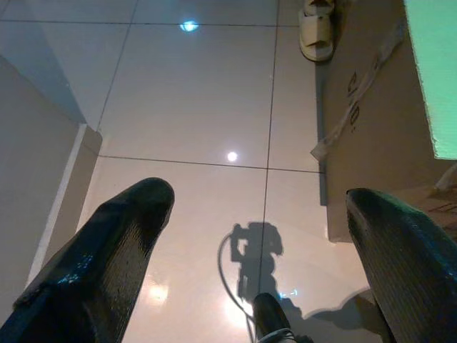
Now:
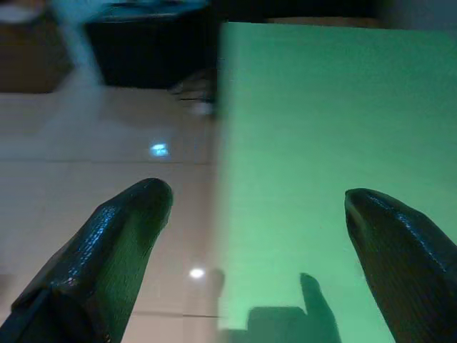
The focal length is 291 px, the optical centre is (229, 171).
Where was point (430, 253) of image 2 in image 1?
on the gripper
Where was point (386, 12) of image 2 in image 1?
out of view
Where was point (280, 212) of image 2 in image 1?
out of view
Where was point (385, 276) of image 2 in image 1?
on the gripper
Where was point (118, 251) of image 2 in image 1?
on the gripper
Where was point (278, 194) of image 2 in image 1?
out of view
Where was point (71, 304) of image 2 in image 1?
on the gripper
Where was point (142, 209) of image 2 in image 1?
on the gripper
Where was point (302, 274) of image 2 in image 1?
out of view
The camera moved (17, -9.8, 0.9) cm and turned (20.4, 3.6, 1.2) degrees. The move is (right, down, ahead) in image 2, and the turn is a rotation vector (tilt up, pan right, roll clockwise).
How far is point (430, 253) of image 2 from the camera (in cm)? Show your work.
Same point in image 1: it moves with the camera, so can't triangulate
Estimated depth: about 6.5 cm
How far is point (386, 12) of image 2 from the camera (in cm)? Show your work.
Same point in image 1: out of view, so can't triangulate
Estimated depth: about 86.7 cm
